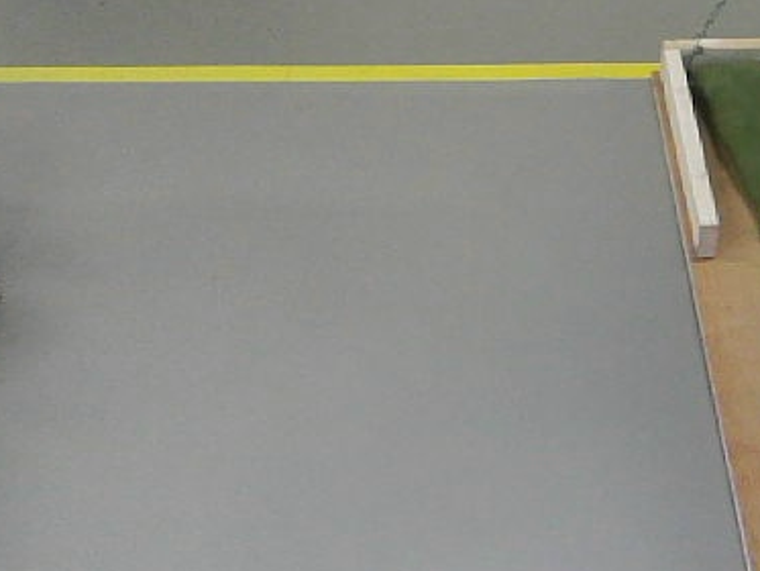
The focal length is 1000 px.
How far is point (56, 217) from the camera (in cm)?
192.2
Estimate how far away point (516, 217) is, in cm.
186.2
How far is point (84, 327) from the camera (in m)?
1.707
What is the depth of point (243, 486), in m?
1.491
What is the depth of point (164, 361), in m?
1.644
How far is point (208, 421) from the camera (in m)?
1.579
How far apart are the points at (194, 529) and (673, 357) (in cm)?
78.5
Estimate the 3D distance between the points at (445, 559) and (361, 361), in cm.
38.8
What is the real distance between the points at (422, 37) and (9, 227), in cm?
93.1
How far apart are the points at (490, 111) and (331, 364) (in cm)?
70.7
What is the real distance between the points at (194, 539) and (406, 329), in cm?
47.8
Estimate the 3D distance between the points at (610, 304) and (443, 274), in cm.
29.9
